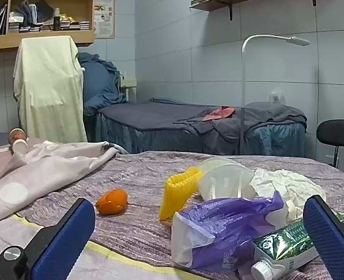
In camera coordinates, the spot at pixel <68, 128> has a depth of 1.610 meters.
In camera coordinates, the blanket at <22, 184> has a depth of 0.532 meters.
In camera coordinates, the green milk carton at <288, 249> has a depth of 0.254 meters.
